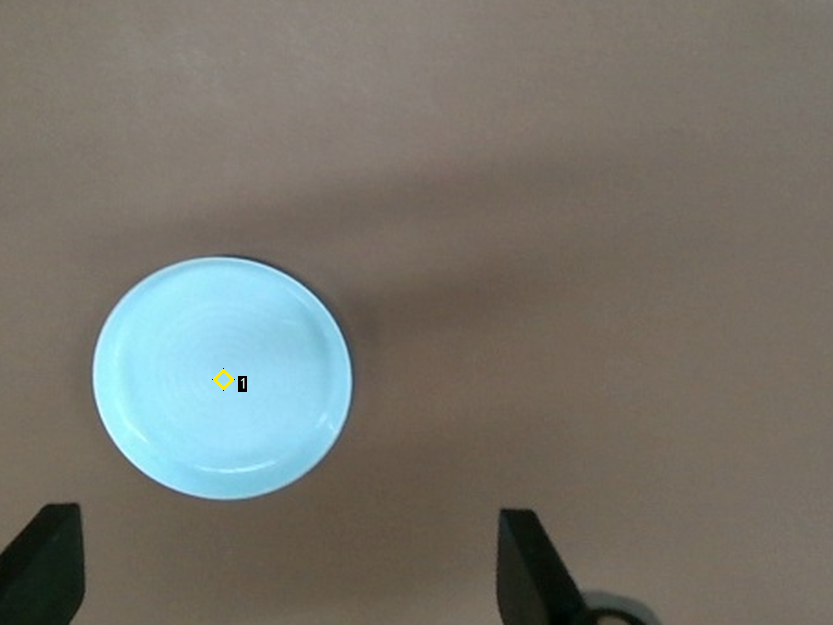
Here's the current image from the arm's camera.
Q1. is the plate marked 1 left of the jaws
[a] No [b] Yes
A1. [b] Yes

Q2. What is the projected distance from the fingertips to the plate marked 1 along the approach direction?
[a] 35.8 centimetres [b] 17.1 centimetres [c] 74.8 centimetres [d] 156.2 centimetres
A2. [a] 35.8 centimetres

